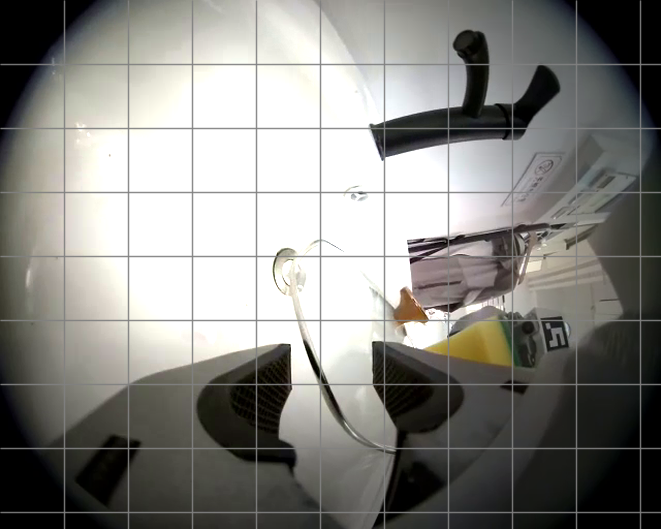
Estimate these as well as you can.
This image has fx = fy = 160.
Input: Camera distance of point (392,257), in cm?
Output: Approx. 32.8 cm
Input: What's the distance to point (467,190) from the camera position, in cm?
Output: Approx. 31.1 cm
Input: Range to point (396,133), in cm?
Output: Approx. 12.9 cm
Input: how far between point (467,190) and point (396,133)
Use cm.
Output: Approx. 35.2 cm
